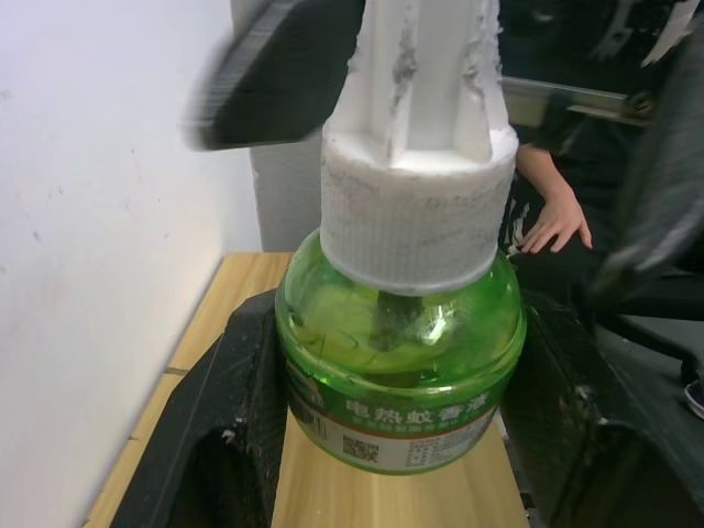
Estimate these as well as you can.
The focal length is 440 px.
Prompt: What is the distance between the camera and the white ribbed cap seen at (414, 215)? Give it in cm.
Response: approximately 5.3 cm

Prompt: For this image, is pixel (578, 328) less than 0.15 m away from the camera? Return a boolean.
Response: true

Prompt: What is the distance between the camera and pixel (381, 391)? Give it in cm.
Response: approximately 6.1 cm

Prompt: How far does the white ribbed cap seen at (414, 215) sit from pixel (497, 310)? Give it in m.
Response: approximately 0.023 m

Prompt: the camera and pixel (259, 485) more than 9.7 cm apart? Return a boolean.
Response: false

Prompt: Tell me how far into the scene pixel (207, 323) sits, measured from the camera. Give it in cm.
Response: approximately 45.9 cm

